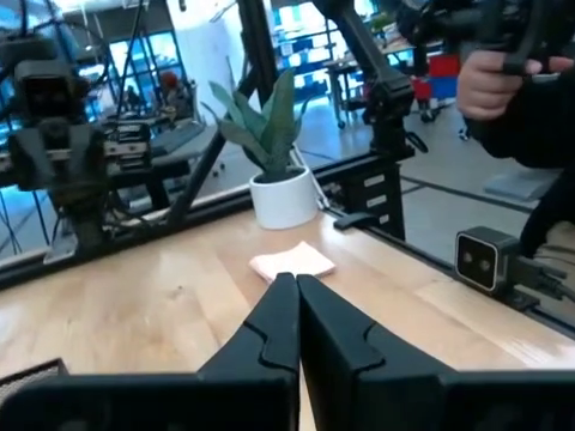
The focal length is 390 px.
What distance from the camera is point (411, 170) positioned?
10.021 feet

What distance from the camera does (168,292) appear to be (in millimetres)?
476

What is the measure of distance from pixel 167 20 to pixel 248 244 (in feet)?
13.09

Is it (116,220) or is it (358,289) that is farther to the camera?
(116,220)

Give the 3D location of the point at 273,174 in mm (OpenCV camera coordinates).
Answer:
(-23, -64, 609)

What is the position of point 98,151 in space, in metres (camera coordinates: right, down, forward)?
(-0.187, -0.063, 0.369)

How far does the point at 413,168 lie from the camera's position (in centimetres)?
310.9

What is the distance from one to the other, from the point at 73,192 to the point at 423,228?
6.219 feet

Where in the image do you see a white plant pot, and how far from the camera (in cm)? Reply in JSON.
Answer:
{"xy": [283, 196], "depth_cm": 58.4}

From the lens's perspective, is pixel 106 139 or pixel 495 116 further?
pixel 495 116

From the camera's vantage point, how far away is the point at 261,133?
22.28 inches

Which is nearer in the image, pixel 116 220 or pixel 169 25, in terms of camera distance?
pixel 116 220

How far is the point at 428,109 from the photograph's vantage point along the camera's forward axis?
4062 mm

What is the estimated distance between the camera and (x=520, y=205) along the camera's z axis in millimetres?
2189

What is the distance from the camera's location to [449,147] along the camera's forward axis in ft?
11.06

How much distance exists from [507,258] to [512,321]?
52mm

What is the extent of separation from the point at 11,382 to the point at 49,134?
21.7 cm

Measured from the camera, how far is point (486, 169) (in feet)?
9.00
